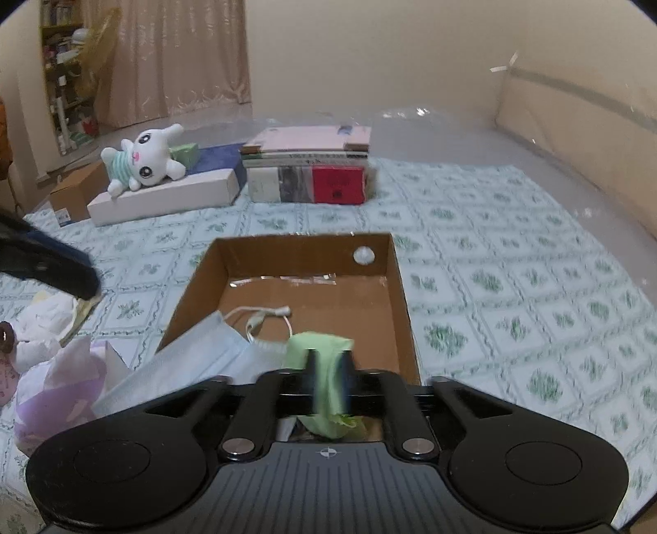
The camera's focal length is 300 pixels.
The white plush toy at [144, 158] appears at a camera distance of 48.1 centimetres.
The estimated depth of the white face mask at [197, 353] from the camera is 25.4 centimetres.
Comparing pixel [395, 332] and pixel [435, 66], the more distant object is pixel [435, 66].
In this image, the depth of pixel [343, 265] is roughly 36.7 centimetres.
